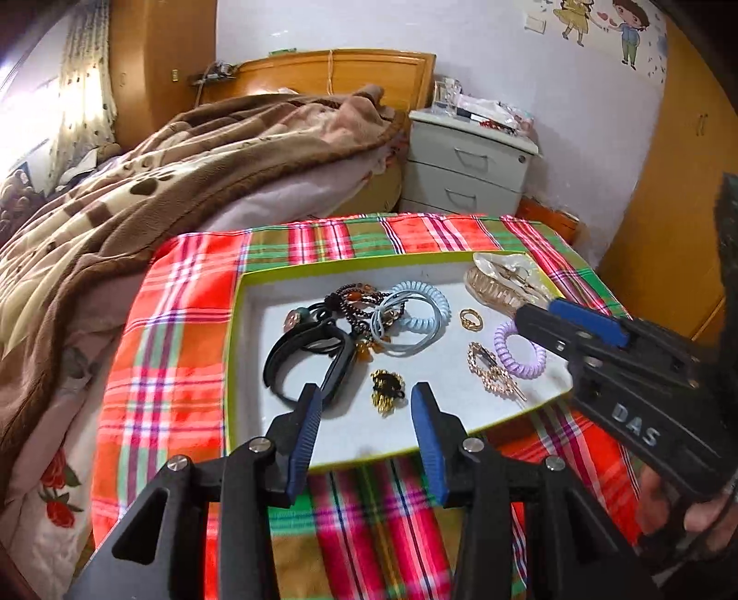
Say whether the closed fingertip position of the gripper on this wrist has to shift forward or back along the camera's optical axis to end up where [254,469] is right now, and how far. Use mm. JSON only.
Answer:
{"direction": "back", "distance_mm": 64}

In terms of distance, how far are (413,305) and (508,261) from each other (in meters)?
0.103

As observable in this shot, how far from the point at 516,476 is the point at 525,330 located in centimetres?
9.3

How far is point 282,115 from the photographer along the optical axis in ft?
2.664

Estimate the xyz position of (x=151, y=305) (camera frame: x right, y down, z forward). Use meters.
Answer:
(-0.208, -0.012, 0.220)

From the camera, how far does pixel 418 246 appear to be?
11.63 inches

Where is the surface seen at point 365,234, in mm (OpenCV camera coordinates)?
(1, -91, 304)

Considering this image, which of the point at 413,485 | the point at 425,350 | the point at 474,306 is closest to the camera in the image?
the point at 413,485

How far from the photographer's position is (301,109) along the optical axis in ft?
2.619

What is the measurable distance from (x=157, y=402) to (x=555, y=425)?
297mm

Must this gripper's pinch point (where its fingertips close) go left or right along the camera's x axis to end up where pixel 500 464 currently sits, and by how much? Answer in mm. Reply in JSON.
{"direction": "right", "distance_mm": 39}

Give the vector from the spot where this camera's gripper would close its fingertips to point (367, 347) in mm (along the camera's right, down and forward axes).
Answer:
(2, -13, 73)

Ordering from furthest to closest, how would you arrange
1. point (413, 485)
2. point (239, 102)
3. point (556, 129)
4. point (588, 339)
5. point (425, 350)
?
point (239, 102) → point (556, 129) → point (425, 350) → point (413, 485) → point (588, 339)

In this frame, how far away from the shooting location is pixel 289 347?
0.189 meters

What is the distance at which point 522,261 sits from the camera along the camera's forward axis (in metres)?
0.233

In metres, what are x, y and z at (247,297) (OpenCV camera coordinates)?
(-0.095, -0.016, 0.215)

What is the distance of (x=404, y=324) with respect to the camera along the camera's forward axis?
218mm

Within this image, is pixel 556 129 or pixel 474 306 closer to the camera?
pixel 474 306

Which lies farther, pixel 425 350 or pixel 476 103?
pixel 476 103

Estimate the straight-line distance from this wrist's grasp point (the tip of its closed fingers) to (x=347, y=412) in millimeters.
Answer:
51

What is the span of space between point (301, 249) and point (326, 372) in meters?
0.144

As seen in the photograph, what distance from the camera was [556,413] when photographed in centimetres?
17.7

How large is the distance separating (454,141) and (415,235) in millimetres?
618

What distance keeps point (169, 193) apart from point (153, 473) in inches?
16.40

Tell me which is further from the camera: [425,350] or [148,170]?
[148,170]

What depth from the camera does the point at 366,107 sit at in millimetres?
683

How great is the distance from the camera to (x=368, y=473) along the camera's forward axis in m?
0.150
